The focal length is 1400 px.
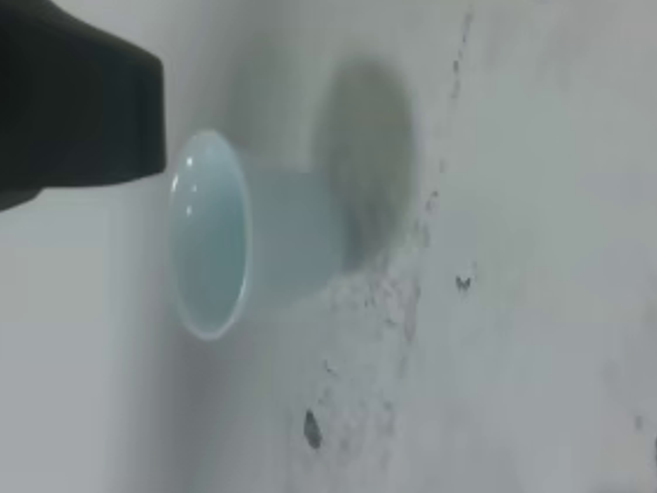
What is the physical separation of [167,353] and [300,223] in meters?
0.16

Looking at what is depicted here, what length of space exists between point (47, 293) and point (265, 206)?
12.28 inches

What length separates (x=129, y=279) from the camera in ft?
1.86

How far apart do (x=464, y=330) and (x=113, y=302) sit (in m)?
0.26

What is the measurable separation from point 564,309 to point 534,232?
0.02 meters

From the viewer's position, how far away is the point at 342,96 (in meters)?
0.41

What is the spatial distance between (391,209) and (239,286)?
2.01 inches

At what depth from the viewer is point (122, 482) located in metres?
0.57

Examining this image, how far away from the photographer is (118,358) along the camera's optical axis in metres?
0.58

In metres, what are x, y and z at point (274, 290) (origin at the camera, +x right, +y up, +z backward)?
(-0.015, -0.012, -0.383)

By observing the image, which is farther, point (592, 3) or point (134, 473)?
point (134, 473)

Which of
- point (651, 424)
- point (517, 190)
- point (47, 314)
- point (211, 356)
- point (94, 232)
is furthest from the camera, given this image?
point (47, 314)

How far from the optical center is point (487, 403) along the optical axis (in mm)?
350

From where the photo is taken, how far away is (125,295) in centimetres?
57.1

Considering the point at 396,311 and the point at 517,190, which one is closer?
the point at 517,190

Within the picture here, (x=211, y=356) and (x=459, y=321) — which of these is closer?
(x=459, y=321)

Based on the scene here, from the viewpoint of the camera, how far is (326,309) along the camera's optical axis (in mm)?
421

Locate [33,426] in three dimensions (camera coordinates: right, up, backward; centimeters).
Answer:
(-14.1, -8.6, -67.7)

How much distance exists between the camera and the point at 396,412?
0.39 metres

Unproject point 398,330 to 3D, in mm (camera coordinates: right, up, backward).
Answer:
(19, -23, -385)

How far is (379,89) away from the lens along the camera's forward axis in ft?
1.29

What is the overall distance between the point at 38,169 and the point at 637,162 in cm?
12.7

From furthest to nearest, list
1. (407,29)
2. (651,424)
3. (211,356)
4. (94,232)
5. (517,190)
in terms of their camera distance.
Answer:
(94,232), (211,356), (407,29), (517,190), (651,424)
